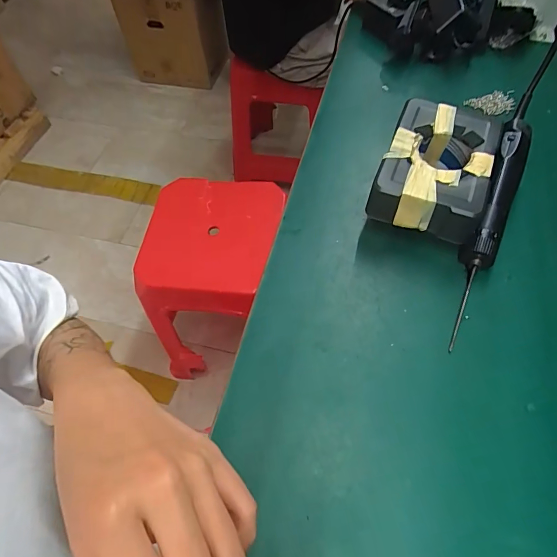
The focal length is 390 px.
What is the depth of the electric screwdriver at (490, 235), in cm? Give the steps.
Opposite edges: (530, 126), (449, 349)
True size parallel to the image plane ≈ 26.2 cm
Apparent size = sqrt((530 - 449)^2 + (349 - 126)^2) = 237 px
Distance = focal length * true size / apparent size = 390 * 26.2 / 237 = 43.1 cm
